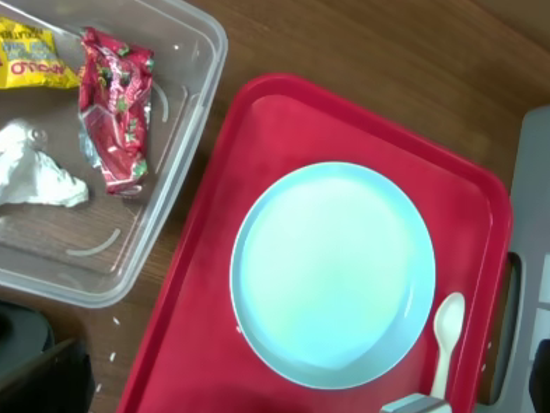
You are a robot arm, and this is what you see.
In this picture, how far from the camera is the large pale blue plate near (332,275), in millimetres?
390
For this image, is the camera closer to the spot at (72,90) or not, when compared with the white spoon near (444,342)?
yes
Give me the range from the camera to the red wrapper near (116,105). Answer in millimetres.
339
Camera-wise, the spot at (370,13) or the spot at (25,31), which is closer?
spot at (25,31)
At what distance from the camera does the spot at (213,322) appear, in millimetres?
360
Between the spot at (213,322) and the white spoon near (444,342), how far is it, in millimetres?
212
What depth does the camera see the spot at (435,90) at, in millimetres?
448
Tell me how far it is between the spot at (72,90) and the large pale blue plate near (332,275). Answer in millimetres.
250
